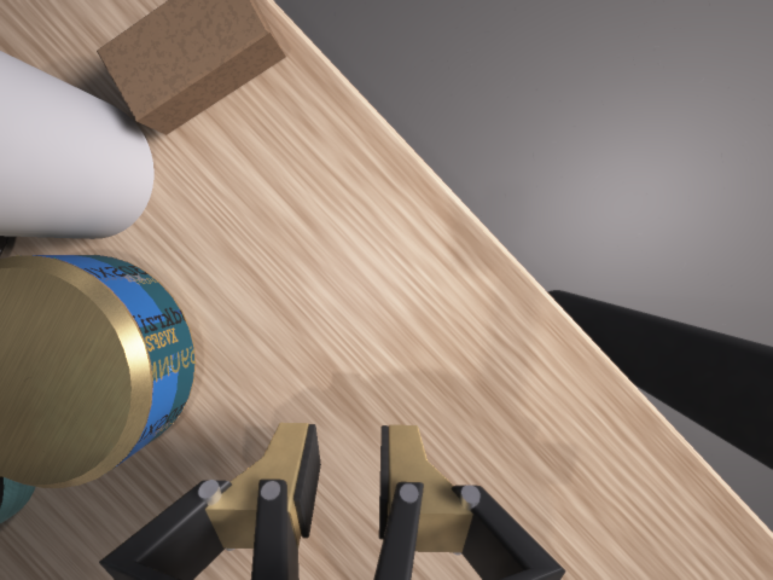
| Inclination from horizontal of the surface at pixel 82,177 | 90° |
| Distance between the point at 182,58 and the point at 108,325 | 95 mm |
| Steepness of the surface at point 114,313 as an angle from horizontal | 44° |
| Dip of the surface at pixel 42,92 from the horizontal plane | 90° |
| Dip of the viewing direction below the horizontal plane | 83° |
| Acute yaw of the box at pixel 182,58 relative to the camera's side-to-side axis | 29° |
